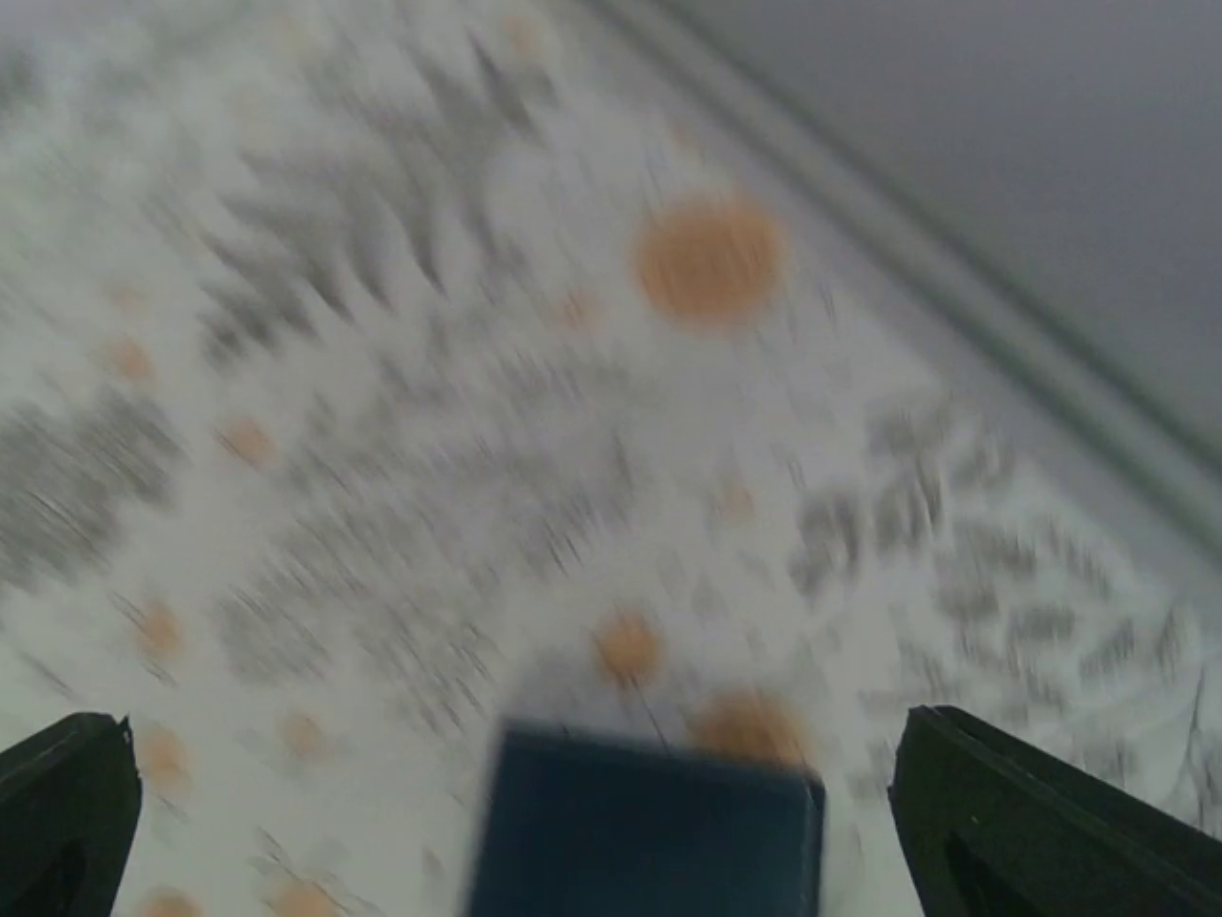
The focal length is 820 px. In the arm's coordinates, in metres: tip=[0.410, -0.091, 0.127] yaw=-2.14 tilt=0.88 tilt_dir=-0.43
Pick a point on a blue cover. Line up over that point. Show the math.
Blue cover: at (634, 831)
Spot straight below the gripper: (604, 796)
Error right in the image ~ 0.006 m
Error up in the image ~ -0.008 m
Image right, in the arm's axes = (cos(yaw), sin(yaw)) = (cos(-2.14), sin(-2.14)) = (-0.539, -0.842)
Image up, in the arm's axes = (-sin(yaw), cos(yaw)) = (0.842, -0.539)
Move = error right * image right + error up * image up = 0.006 * (-0.539, -0.842) + (-0.008) * (0.842, -0.539) = (-0.010, -0.001) m
Target = tip + move = (0.410, -0.091) + (-0.010, -0.001) = (0.400, -0.092) m
Length of the move = sqrt((-0.010)**2 + (-0.001)**2) = 0.010 m
Already lined up (within 0.02 m)? 0.010 < 0.02, so yes
